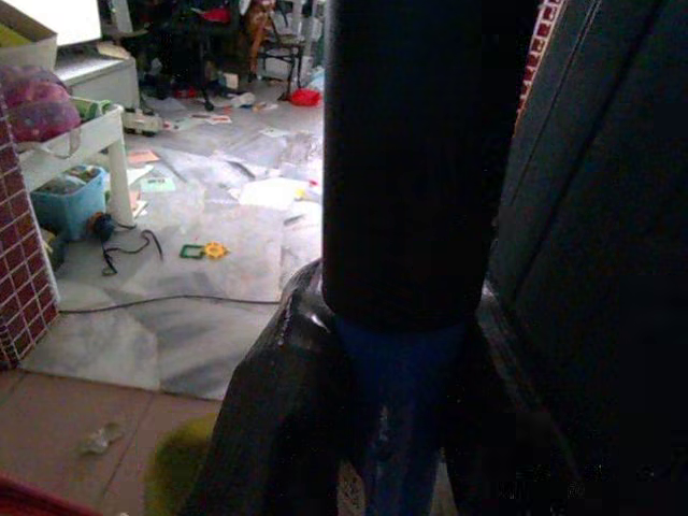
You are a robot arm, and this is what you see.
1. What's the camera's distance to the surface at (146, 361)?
1045 millimeters
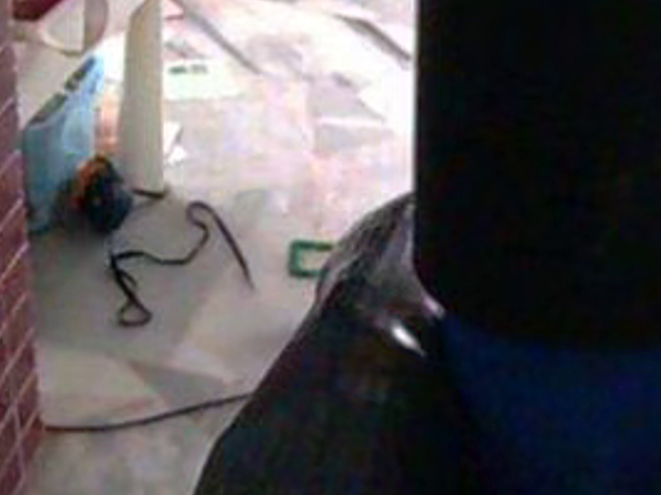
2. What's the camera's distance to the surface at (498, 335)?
65 millimeters
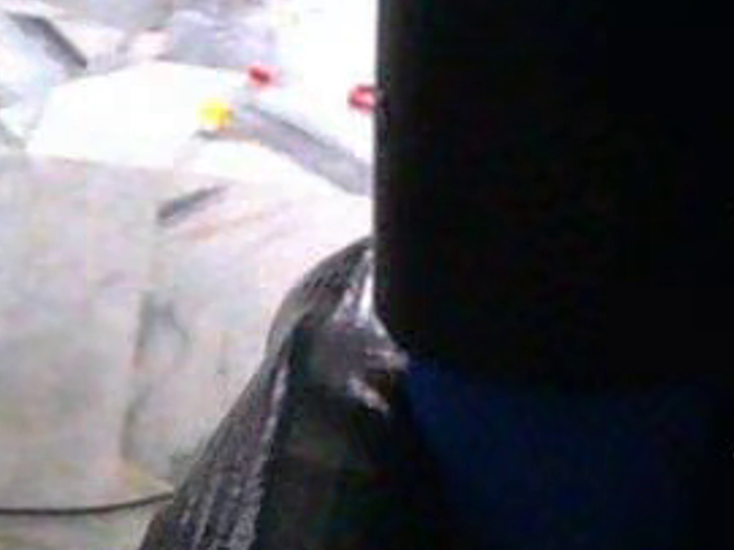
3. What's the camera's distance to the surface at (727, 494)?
68 millimeters
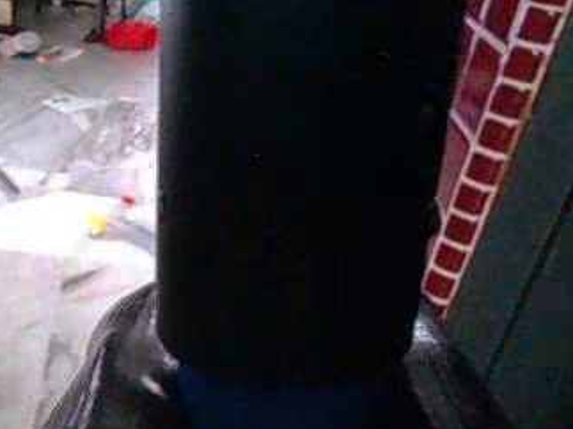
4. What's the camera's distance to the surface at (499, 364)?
450 millimeters
